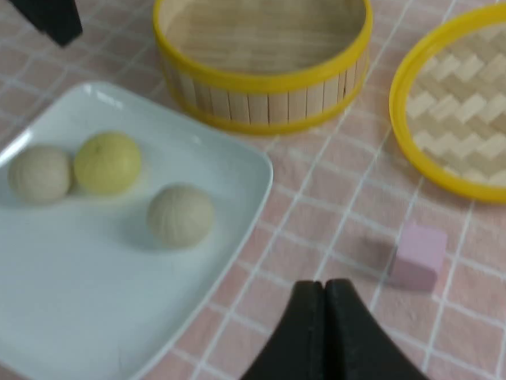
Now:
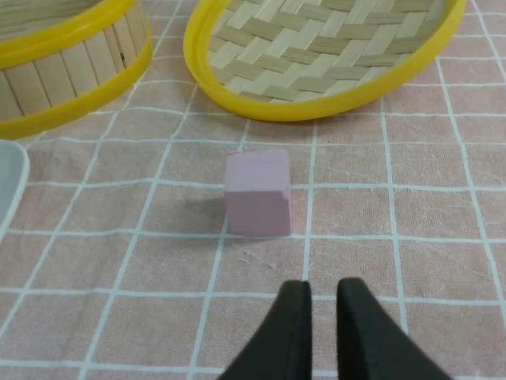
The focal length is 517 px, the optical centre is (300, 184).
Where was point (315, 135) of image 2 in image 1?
[471, 209]
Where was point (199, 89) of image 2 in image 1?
[392, 132]
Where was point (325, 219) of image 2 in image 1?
[459, 290]
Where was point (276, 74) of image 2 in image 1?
[456, 139]
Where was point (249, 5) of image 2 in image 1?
[453, 60]
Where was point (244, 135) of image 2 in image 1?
[417, 189]
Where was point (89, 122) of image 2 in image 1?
[309, 140]
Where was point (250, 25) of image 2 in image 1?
[448, 80]
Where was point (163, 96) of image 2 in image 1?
[364, 131]
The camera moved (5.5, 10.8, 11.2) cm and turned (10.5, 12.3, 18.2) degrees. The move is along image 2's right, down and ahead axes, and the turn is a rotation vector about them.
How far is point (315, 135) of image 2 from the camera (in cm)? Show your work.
Same point in image 1: (471, 209)
Lens distortion: small
Without the rotation = (471, 209) rotated by (-10.5, -12.3, -18.2) degrees = (372, 265)
Parallax in y = 265 - 135 = 130 px
Pixels from centre = 265 - 184 = 81 px
Depth = (focal length × move down - pixels from centre × move ahead) / parallax = (517 × 10.8 - 81 × 11.2) / 130 = (5583.6 - 907.2) / 130 = 4676.4 / 130 = 36.0 cm
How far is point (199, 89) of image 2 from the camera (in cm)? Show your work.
Same point in image 1: (392, 132)
Lens distortion: small
Without the rotation = (392, 132) rotated by (-10.5, -12.3, -18.2) degrees = (276, 218)
Parallax in y = 218 - 89 = 129 px
Pixels from centre = 218 - 184 = 34 px
Depth = (focal length × move down - pixels from centre × move ahead) / parallax = (517 × 10.8 - 34 × 11.2) / 129 = (5583.6 - 380.8) / 129 = 5202.8 / 129 = 40.3 cm
